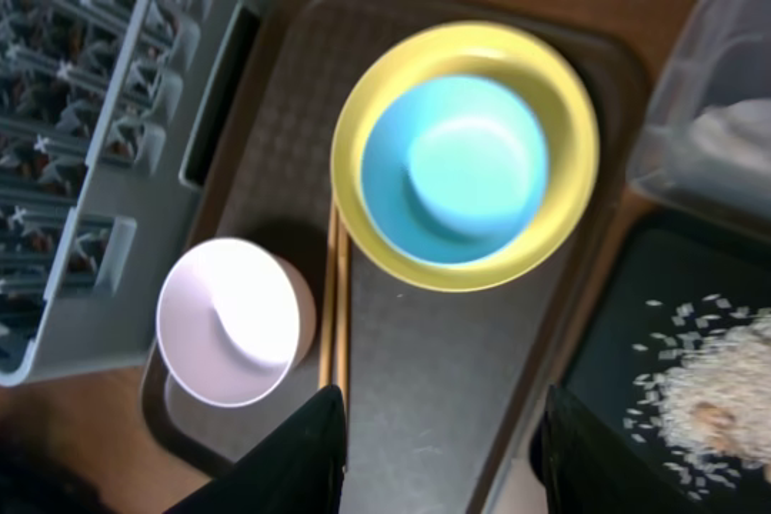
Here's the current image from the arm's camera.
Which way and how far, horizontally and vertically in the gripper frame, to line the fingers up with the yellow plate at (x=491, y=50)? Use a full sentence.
The alignment correction needed for the yellow plate at (x=491, y=50) in the gripper's frame is 36 mm right and 67 mm up.

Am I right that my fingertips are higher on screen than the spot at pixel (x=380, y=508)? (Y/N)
Y.

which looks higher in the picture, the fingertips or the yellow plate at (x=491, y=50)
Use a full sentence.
In the picture, the yellow plate at (x=491, y=50) appears higher than the fingertips.

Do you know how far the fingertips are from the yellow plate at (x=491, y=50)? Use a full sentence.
Measured at the fingertips, my distance to the yellow plate is 293 mm.

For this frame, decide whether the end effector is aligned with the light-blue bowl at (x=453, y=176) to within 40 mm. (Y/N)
Y

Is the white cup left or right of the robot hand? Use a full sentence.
Horizontally, the white cup is offset from the gripper to the left.

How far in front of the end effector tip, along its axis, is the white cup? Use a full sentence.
The approach-axis offset between the TCP and the white cup is 248 mm.

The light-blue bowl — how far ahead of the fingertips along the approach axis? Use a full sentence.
For the fingertips to be even with the light-blue bowl, the arm must advance 257 mm.

